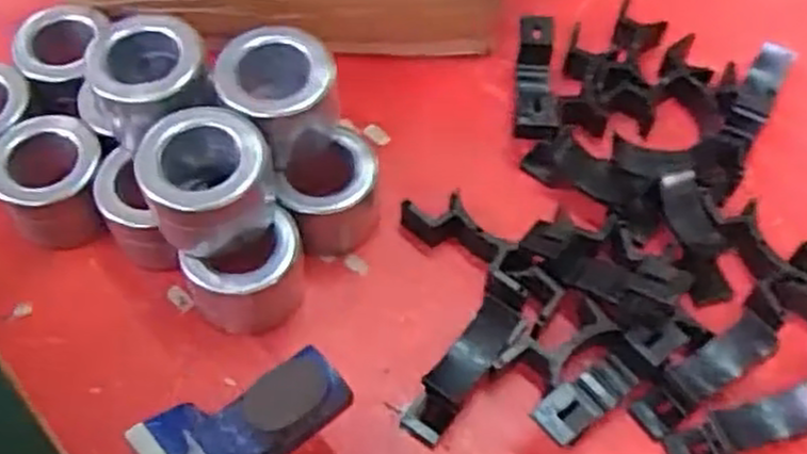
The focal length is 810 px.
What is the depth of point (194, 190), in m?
0.433
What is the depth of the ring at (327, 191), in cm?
52.0
